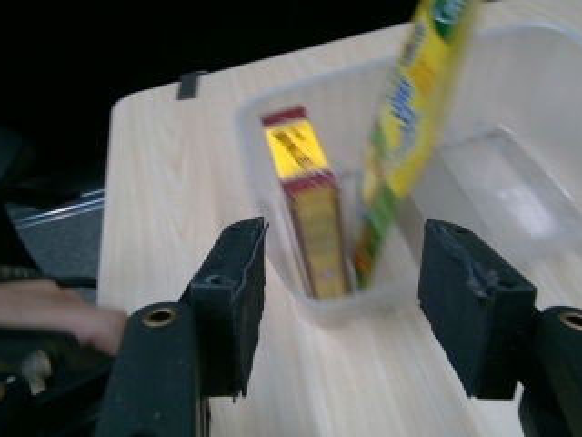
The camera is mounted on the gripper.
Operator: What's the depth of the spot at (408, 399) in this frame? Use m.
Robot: Close to 0.227 m.
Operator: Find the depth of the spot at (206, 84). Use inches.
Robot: It's roughly 17.5 in from the lens.
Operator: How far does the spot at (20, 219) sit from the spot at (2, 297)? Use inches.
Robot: Just about 50.3 in.
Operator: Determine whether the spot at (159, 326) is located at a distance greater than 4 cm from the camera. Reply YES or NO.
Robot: YES
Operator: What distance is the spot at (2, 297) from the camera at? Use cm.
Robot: That's 20.3 cm.
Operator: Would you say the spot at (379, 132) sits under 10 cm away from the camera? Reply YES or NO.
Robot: NO
